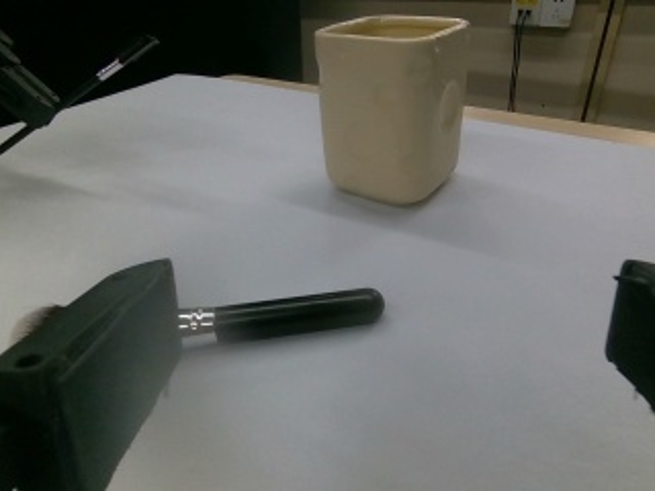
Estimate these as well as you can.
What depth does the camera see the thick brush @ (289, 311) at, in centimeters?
20.9
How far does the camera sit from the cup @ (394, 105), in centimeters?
25.9
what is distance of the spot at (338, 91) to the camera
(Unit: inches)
11.0
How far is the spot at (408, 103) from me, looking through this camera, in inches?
10.1
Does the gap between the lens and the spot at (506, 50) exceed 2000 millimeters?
Nope
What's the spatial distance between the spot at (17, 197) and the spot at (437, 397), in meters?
0.360
